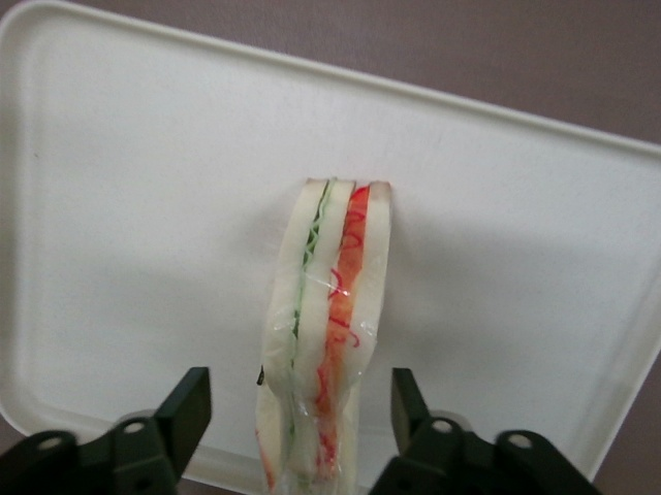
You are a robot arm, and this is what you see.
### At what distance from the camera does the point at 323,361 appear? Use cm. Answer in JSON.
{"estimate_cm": 15.8}

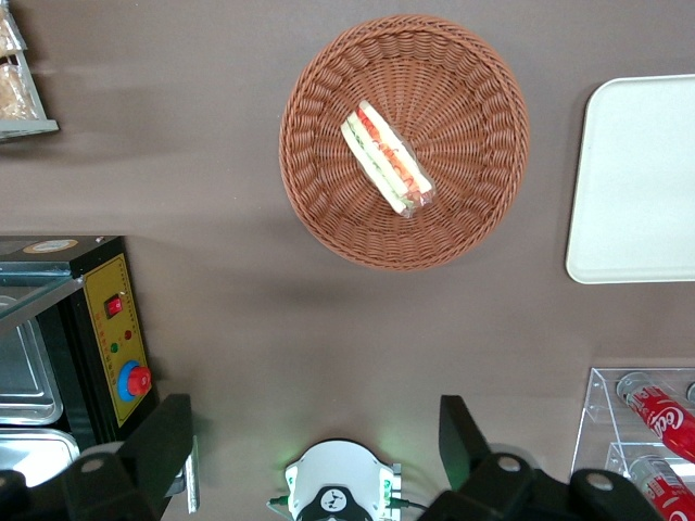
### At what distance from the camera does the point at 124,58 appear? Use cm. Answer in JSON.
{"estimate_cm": 52.8}

